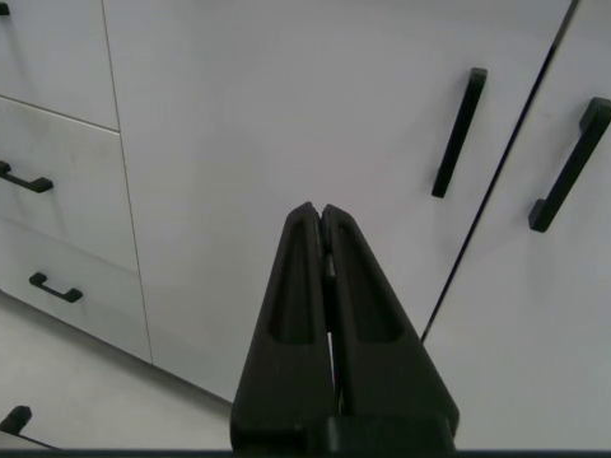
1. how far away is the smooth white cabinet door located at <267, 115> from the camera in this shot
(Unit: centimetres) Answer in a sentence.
The range from the camera to the smooth white cabinet door located at <267, 115> is 39.7 cm.
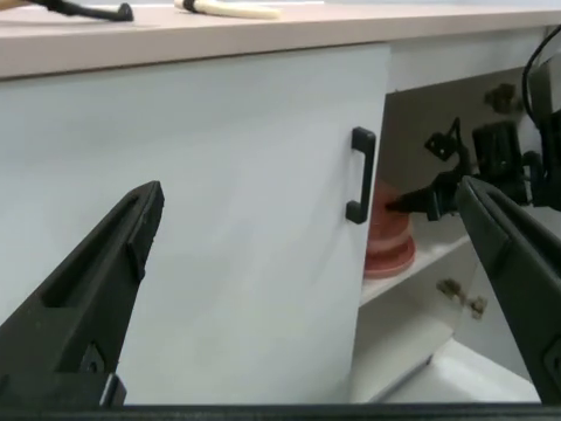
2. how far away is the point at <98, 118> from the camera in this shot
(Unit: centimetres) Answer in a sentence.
The range from the camera to the point at <98, 118> is 22.6 cm.
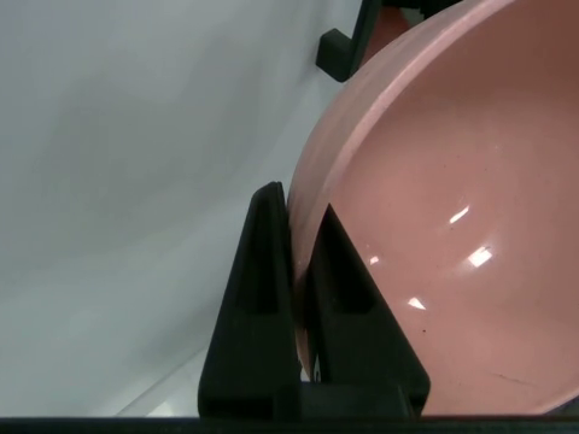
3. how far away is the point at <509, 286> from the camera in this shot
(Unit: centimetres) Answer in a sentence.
The range from the camera to the point at <509, 286> is 17.4 cm.
